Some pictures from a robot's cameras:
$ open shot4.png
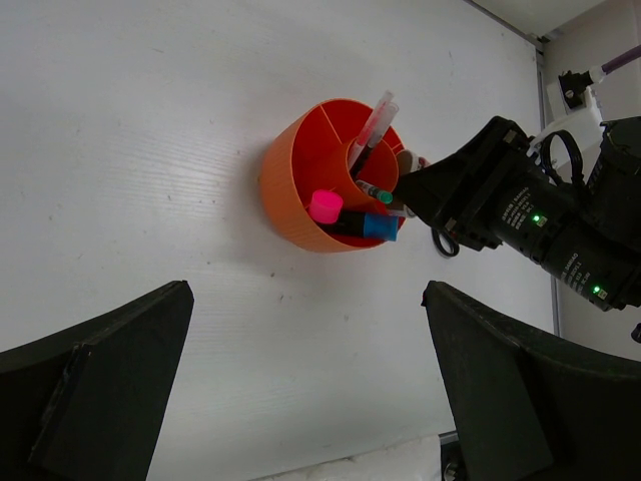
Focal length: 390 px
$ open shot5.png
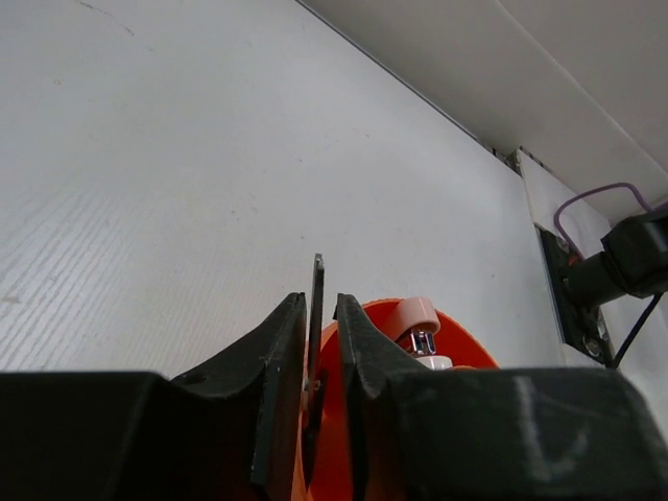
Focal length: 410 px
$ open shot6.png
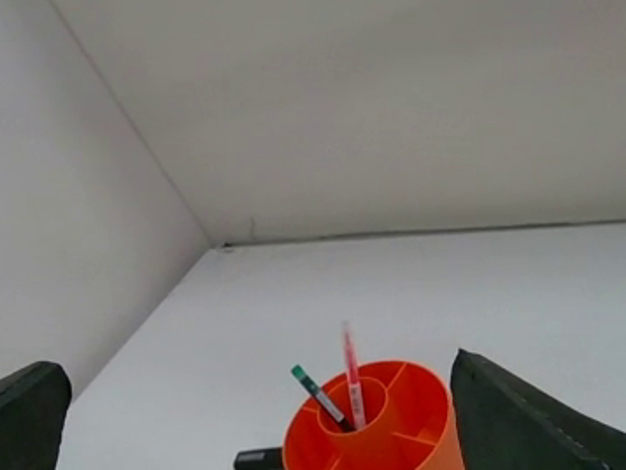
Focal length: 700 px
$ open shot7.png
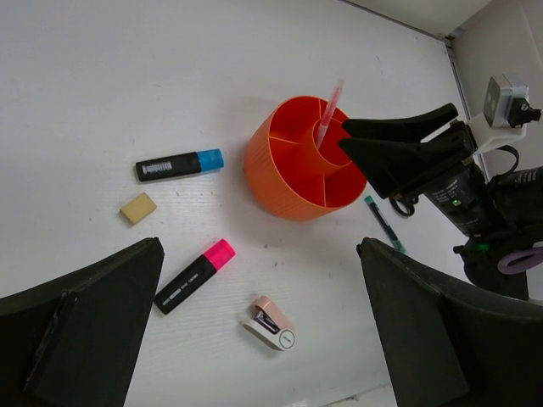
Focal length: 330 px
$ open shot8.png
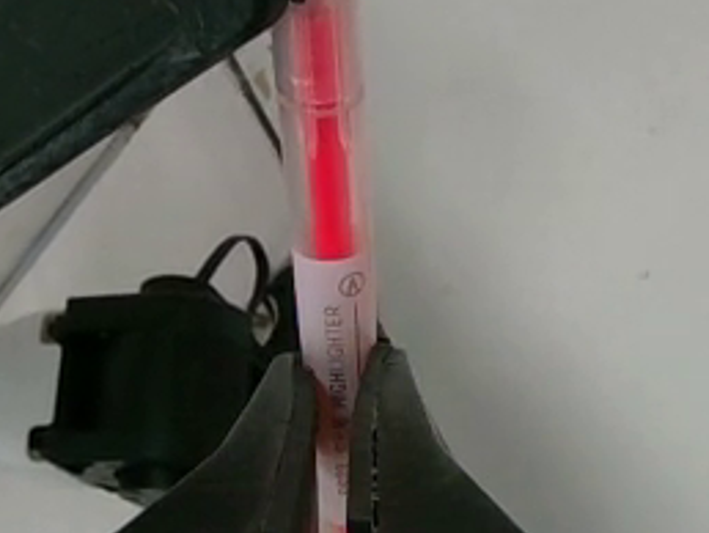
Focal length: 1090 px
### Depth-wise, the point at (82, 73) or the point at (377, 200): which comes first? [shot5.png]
In the comparison between the point at (82, 73) and the point at (377, 200), the closer to the camera is the point at (82, 73).

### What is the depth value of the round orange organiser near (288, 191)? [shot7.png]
Relative to the camera, the round orange organiser near (288, 191) sits at a depth of 368 mm.

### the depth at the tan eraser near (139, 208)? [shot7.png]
In camera coordinates, the tan eraser near (139, 208) has a depth of 363 mm.

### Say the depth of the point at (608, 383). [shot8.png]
The depth of the point at (608, 383) is 427 mm.

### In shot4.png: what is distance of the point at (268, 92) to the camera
Seen from the camera, the point at (268, 92) lies at a depth of 444 mm.

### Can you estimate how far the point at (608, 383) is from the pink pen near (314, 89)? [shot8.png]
The pink pen near (314, 89) and the point at (608, 383) are 330 mm apart.

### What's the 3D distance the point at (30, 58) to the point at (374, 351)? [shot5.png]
The estimated distance from the point at (374, 351) to the point at (30, 58) is 318 mm.

